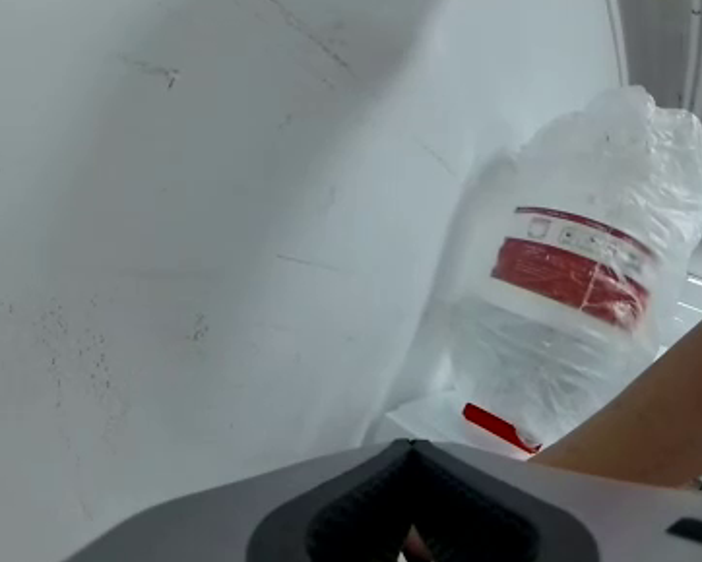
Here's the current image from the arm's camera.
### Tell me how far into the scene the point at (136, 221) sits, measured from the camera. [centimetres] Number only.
16.2

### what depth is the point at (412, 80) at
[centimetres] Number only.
24.6

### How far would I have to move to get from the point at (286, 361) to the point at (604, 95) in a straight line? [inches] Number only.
17.3

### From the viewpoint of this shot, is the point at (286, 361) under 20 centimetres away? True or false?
false

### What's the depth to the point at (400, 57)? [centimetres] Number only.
23.0

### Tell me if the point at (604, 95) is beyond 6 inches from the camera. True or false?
true

